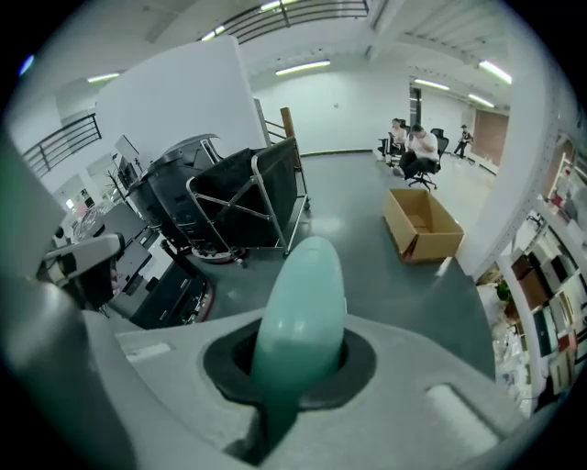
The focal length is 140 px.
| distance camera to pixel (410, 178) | 189.8 centimeters |
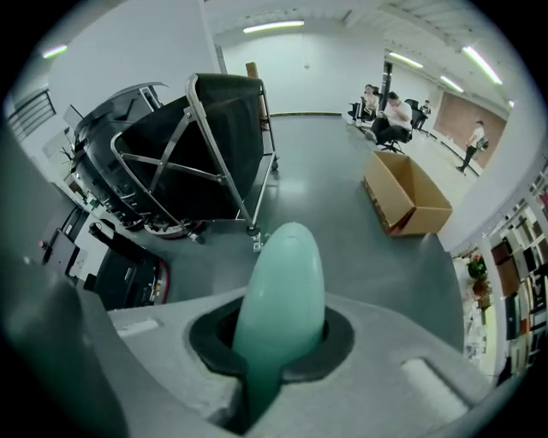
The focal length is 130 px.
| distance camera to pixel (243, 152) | 56.4 centimeters |
